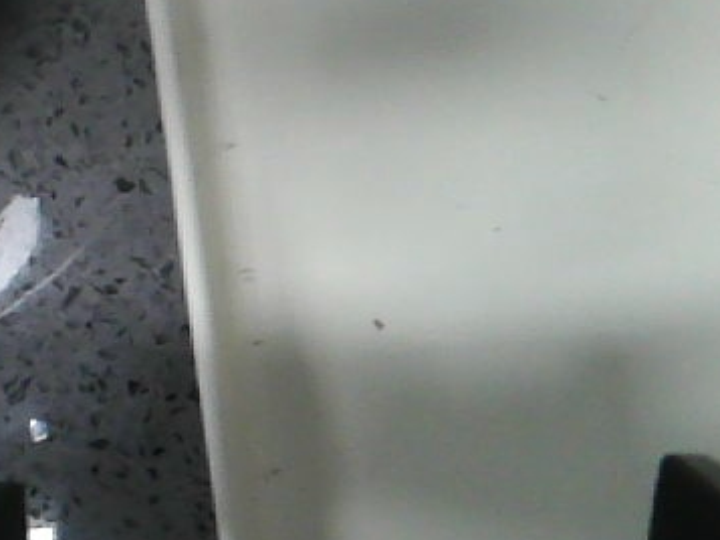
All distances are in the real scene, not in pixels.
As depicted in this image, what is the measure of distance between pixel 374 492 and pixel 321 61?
0.071 metres

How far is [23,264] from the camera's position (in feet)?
0.537

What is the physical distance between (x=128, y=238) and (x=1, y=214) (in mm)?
22

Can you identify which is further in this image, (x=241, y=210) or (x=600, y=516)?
(x=241, y=210)

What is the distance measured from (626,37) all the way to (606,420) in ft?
0.233

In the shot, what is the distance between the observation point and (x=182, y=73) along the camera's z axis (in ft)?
0.539

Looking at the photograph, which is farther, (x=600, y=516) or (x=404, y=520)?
(x=404, y=520)

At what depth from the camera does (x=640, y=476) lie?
0.370ft

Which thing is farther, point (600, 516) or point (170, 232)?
point (170, 232)

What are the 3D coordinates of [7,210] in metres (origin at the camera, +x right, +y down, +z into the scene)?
(-0.058, -0.010, 0.164)

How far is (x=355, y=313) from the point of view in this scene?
0.162 meters

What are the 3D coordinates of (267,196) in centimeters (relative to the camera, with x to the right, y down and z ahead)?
(-1.5, -1.2, 16.3)

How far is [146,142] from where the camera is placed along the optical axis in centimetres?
16.5

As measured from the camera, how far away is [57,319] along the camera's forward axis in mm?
163

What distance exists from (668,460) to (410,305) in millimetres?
58

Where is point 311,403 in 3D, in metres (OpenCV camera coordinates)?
(-0.008, 0.022, 0.161)

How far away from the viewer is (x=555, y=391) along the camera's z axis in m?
0.136

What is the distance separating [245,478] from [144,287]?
0.116 ft

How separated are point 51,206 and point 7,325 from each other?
0.82 inches

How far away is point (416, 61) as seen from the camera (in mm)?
164

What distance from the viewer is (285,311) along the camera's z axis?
16.2cm
